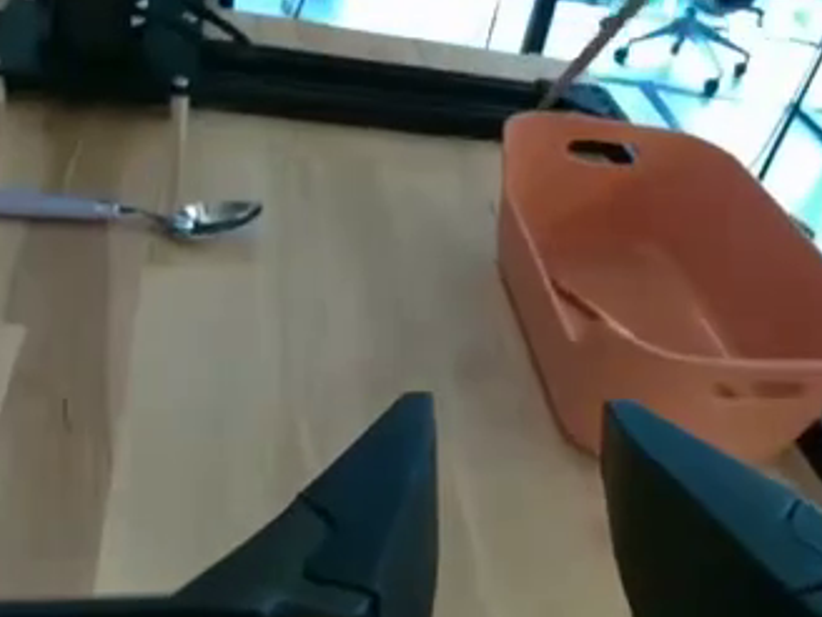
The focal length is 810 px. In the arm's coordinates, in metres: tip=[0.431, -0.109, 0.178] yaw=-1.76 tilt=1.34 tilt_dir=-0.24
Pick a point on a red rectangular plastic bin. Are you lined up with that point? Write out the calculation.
Red rectangular plastic bin: at (680, 302)
Where the gripper would land, going straight down: below the picture
Gap right in the picture ~ 0.159 m
Gap up in the picture ~ 0.312 m
Picture right, in the arm's axes = (cos(yaw), sin(yaw)) = (cos(-1.76), sin(-1.76)) = (-0.188, -0.982)
Picture up, in the arm's axes = (-sin(yaw), cos(yaw)) = (0.982, -0.188)
Move = gap right * picture right + gap up * picture up = 0.159 * (-0.188, -0.982) + 0.312 * (0.982, -0.188) = (0.276, -0.215) m
New position = tip + move = (0.431, -0.109) + (0.276, -0.215) = (0.707, -0.324) m
Length of the move = sqrt(0.276**2 + (-0.215)**2) = 0.350 m
Lined up (within 0.02 m)? 0.350 >= 0.02, so no
